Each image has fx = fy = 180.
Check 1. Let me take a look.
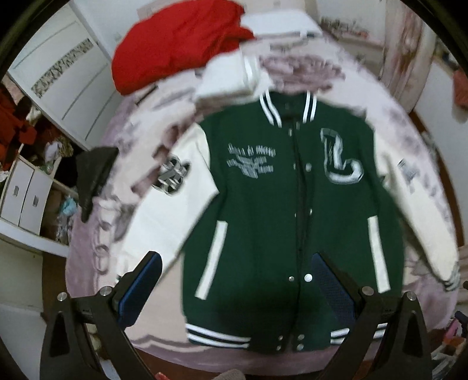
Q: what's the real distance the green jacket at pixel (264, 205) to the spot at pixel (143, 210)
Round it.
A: I'd say 29cm.
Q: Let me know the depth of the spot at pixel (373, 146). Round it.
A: Maybe 33cm.
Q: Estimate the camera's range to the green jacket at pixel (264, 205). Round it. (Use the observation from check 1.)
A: It's 34cm away.
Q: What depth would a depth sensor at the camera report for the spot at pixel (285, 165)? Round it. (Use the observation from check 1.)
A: About 37cm.
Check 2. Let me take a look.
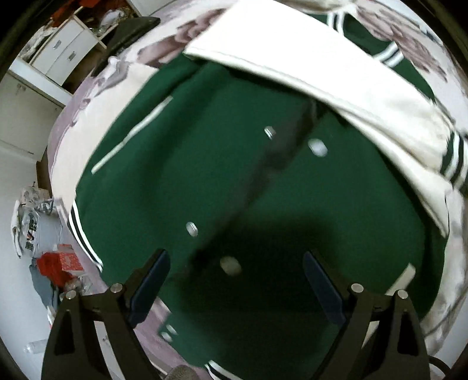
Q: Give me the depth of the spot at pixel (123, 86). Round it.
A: It's 27cm away.
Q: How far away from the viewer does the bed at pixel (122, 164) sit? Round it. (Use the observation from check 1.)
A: The bed at pixel (122, 164) sits about 58cm away.
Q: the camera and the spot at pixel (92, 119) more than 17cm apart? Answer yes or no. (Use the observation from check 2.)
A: yes
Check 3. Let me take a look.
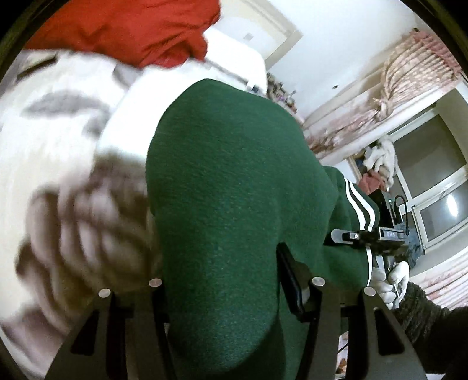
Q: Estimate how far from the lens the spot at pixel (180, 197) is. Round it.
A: Somewhere near 8cm.
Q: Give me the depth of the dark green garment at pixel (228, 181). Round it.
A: Maybe 8cm.
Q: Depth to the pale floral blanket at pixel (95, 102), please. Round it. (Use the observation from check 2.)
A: The pale floral blanket at pixel (95, 102) sits about 29cm away.
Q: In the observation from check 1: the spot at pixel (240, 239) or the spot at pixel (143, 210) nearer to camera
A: That would be the spot at pixel (240, 239).
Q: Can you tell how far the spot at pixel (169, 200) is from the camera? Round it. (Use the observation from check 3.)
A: 8cm or so.
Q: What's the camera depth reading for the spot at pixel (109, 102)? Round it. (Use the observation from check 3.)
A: Its depth is about 31cm.
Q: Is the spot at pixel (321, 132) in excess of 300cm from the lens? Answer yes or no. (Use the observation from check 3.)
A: no
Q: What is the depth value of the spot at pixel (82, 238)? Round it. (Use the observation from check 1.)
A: Around 49cm.
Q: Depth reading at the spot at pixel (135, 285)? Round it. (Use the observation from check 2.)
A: 7cm from the camera.
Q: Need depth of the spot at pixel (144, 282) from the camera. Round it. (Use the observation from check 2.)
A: That's 8cm.
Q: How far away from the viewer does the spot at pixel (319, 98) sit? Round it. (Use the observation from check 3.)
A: That's 147cm.
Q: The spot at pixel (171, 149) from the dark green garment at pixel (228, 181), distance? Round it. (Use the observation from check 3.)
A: Just about 3cm.
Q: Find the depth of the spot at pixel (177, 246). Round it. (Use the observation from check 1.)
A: Maybe 34cm.
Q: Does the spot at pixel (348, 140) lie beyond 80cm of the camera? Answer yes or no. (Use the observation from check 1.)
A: no
